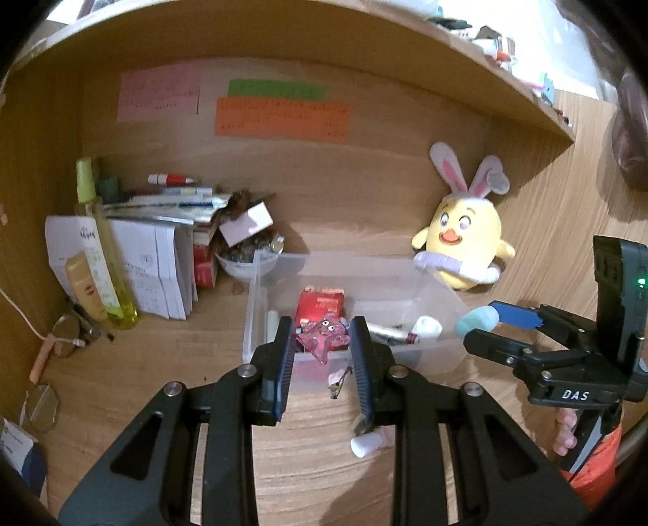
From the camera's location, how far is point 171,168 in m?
0.323

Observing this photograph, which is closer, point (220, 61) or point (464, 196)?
point (220, 61)

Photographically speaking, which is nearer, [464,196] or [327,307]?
[327,307]

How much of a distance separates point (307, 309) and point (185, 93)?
1.204ft

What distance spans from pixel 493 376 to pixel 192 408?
0.368 meters

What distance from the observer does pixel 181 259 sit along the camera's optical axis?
0.854 ft

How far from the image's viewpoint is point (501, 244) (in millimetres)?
346

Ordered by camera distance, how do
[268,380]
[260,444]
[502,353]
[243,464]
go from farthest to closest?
[260,444]
[502,353]
[268,380]
[243,464]

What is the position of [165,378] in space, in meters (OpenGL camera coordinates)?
(-0.172, -0.129, -0.210)

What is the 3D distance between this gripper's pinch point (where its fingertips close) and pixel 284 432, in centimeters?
14.7

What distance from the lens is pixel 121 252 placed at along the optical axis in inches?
8.83

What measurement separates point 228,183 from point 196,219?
14.0 centimetres

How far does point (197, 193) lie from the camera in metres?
0.312

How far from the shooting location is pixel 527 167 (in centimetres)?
32.3

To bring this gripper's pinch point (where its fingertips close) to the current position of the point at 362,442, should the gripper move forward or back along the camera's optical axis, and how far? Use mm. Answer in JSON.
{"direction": "forward", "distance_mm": 46}

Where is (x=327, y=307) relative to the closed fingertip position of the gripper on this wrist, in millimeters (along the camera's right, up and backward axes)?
(5, -23, -176)

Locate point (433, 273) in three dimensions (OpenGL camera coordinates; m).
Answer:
(0.163, -0.018, -0.344)

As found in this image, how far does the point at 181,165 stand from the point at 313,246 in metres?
0.276

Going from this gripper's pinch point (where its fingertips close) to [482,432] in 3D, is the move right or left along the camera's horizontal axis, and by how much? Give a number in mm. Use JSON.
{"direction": "right", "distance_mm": 42}

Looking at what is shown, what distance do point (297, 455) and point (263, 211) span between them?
30.1 centimetres

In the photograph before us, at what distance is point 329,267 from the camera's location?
0.337m

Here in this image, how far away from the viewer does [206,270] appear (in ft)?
1.045

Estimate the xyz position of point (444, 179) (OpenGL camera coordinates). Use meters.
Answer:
(0.241, 0.163, -0.434)

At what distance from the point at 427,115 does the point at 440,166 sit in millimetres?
102

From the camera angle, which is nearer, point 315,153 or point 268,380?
point 268,380

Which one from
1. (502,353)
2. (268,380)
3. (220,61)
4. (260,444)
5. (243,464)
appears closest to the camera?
(243,464)

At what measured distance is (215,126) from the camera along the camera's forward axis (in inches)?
12.26
